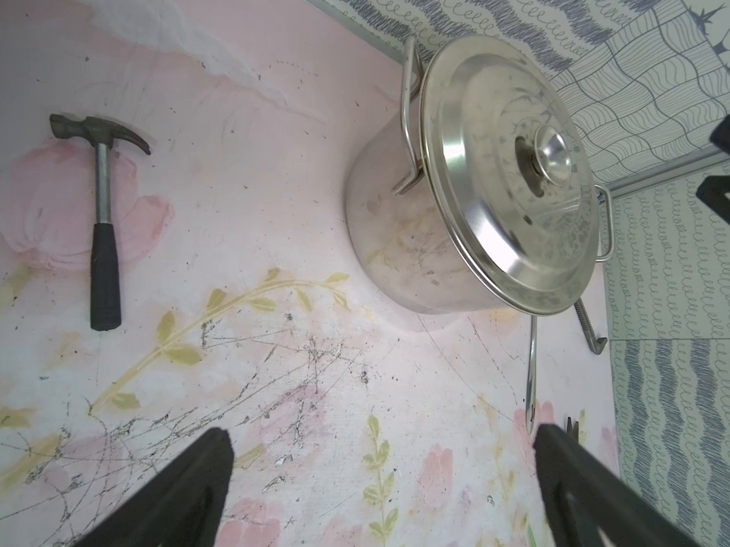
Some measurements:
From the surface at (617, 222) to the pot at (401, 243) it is 74.5 cm.
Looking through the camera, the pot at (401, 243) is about 31.1 cm away.
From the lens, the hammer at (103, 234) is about 27.3 cm away.
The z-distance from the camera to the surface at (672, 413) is 59.4 cm.
